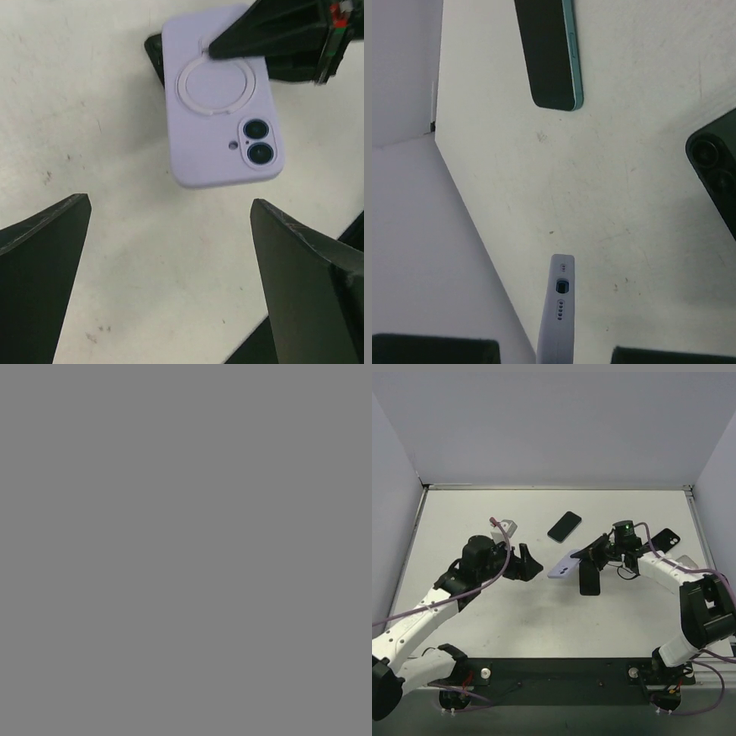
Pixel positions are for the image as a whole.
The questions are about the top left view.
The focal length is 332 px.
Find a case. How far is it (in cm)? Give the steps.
Position in the image: (219, 103)
Edges: (166, 102), (270, 90)
Size in pixels = √((270 - 166)² + (102 - 90)²) = 105 px
True size ≈ 7.3 cm
Distance from the camera = focal length × true size / size in pixels = 332 × 7.3 / 105 = 23.1 cm
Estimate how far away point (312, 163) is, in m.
0.477
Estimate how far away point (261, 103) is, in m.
0.225
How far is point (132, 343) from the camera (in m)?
0.315
